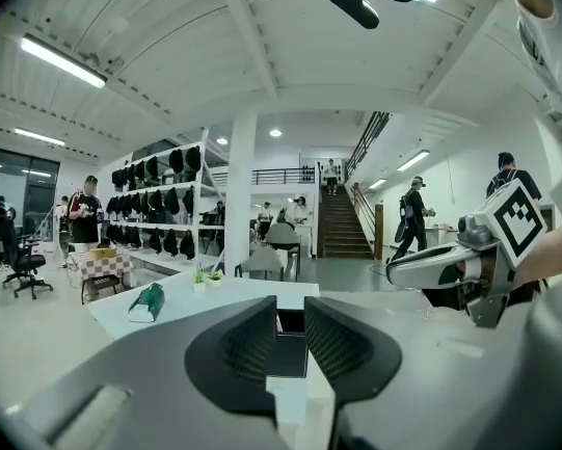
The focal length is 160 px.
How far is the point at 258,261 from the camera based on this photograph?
173.7 cm

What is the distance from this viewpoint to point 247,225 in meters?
1.908

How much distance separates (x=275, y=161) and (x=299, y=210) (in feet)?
11.464

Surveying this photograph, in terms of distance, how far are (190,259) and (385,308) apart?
2179mm

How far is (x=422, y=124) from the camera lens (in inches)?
66.26

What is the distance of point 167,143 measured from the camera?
5164 mm

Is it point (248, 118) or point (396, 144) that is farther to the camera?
point (396, 144)

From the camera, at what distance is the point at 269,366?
0.789 ft

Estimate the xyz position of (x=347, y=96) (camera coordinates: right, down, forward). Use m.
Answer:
(0.799, -1.595, 1.499)

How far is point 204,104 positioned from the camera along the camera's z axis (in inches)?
75.00

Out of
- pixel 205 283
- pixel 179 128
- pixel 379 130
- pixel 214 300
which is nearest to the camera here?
pixel 214 300

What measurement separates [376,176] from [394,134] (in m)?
2.404

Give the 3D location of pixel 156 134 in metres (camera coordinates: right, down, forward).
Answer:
(-2.324, -1.646, 2.240)

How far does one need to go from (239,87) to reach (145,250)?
7.966 ft

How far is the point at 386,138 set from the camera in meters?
2.457

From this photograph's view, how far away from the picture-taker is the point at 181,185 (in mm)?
1376

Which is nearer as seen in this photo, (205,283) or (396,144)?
(205,283)

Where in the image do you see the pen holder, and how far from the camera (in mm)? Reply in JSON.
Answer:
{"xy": [292, 322], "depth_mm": 317}
